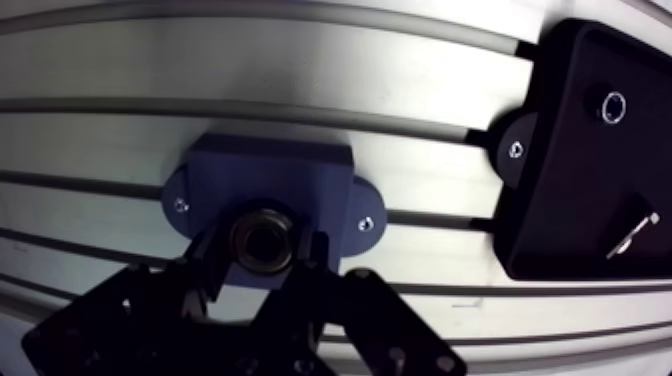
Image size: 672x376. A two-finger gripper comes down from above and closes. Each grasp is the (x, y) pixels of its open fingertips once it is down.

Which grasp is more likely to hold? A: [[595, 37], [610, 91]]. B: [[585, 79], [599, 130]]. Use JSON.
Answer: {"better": "B", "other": "finger_hits_object"}

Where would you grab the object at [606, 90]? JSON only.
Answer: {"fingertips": [[586, 136], [611, 65]]}

